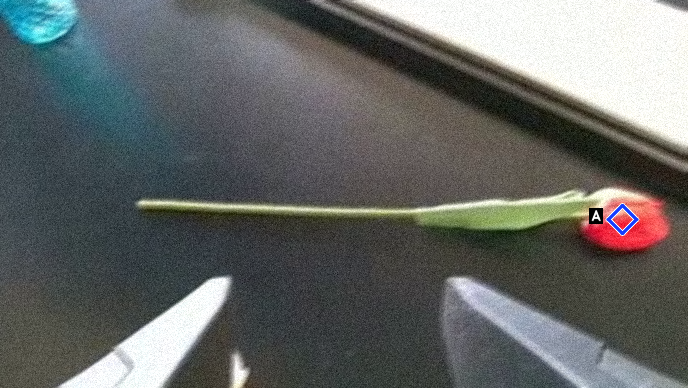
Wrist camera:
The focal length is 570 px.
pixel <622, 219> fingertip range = 0.291 m
